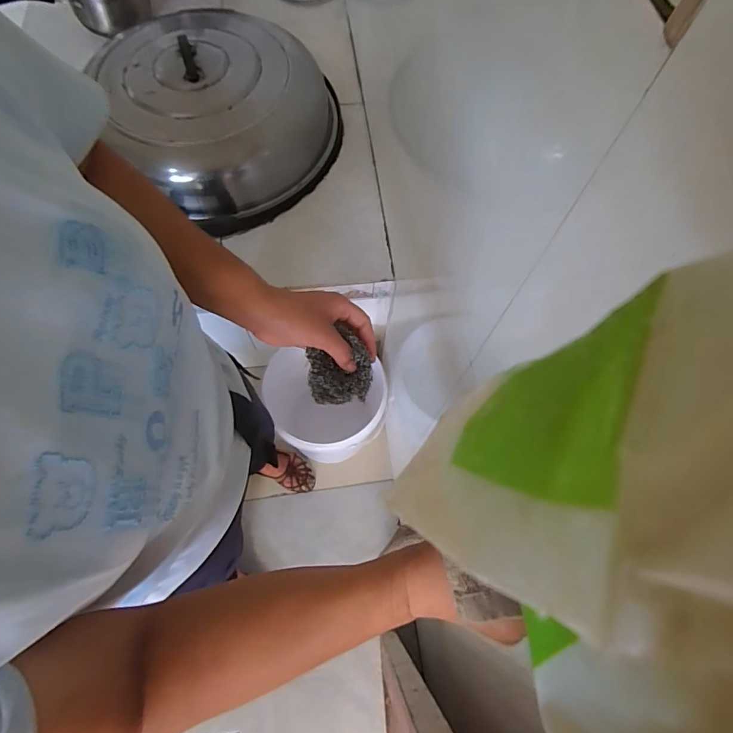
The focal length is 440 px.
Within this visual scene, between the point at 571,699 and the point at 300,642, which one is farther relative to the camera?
the point at 571,699

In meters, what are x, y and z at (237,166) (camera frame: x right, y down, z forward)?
(-0.257, -0.401, 0.879)

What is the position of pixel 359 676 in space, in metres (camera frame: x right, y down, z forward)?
(-0.017, 0.774, 1.124)

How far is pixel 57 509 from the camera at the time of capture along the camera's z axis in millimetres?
210

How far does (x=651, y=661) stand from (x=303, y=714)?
0.796m

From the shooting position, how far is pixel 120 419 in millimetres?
247

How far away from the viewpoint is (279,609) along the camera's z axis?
0.303 metres

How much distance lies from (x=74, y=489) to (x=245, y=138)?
823 millimetres

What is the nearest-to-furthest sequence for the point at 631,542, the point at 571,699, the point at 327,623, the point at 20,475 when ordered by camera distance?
the point at 20,475, the point at 327,623, the point at 571,699, the point at 631,542

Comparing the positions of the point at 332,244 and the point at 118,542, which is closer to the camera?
the point at 118,542

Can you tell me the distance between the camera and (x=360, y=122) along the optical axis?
1.044m

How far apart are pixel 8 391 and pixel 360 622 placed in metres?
0.249

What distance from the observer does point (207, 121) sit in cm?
82.6

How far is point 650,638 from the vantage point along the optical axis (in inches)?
35.10

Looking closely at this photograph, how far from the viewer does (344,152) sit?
1.006 metres

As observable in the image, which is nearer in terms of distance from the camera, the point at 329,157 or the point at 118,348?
the point at 118,348

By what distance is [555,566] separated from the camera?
1040 mm

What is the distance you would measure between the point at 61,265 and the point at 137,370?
0.068m

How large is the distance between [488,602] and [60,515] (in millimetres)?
240

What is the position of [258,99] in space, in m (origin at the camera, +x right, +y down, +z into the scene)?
(-0.218, -0.541, 0.883)

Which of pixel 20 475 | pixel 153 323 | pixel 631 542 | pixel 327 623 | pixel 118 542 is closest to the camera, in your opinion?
pixel 20 475

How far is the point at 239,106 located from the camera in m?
0.850

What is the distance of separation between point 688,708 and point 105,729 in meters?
1.009
